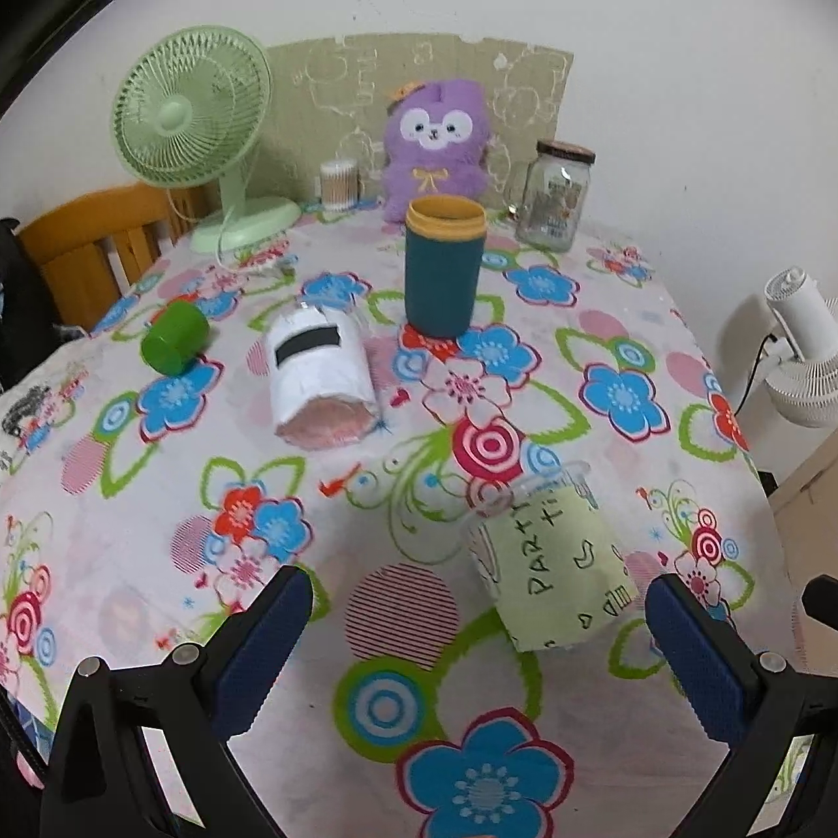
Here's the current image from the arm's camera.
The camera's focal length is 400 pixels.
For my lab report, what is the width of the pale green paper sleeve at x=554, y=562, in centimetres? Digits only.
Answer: 5.9
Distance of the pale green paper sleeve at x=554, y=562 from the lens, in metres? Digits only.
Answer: 0.157
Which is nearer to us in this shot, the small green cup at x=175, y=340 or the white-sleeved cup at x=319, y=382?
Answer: white-sleeved cup
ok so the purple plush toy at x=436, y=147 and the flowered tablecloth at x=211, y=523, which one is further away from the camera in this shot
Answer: purple plush toy
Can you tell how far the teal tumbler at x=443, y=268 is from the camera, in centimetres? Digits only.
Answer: 26.8
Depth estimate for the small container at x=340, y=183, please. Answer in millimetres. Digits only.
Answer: 457
